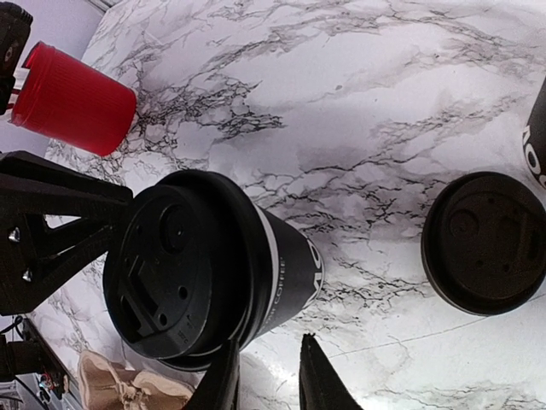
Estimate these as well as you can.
gripper lateral delta to the black cup at pixel (206, 271) (centimeters): left: 2
depth reading for the black lid at pixel (484, 239) (centimeters): 13
the red cup at pixel (69, 102) up/down offset (gripper frame) (centimeters): up: 7
distance from camera to the black cup at pixel (206, 271) (centimeters): 9
left-right and up-down from the tool axis to the black lid at pixel (484, 239) (centimeters): right: 12, up: 1
the red cup at pixel (69, 102) left-right offset relative to the gripper (centimeters): left: 22
remaining stroke from the fingertips to the red cup at pixel (69, 102) (centimeters): 23
